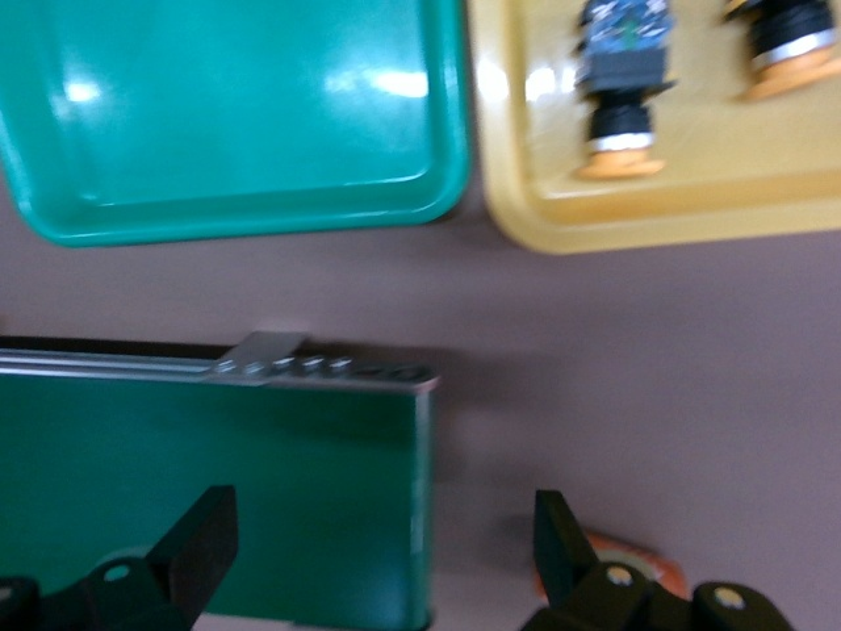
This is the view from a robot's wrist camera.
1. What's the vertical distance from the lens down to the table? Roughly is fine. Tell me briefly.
The camera is at 28 centimeters.
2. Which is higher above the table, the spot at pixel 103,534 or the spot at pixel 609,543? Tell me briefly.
The spot at pixel 103,534 is higher.
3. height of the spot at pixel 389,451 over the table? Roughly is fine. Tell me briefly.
It's 7 centimeters up.
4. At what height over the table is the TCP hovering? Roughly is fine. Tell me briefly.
The tips are 15 centimeters up.
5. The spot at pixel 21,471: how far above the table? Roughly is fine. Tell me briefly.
Its height is 7 centimeters.
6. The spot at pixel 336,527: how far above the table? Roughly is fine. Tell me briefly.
Its height is 7 centimeters.
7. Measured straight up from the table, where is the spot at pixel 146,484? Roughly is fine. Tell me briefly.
It's 7 centimeters up.
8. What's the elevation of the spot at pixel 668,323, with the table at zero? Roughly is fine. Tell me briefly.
Its height is 0 centimeters.
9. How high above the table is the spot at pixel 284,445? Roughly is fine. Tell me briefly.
It's 7 centimeters up.
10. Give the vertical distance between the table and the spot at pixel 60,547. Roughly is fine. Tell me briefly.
Its height is 7 centimeters.
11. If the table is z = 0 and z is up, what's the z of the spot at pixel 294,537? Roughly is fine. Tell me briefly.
It's 7 centimeters up.
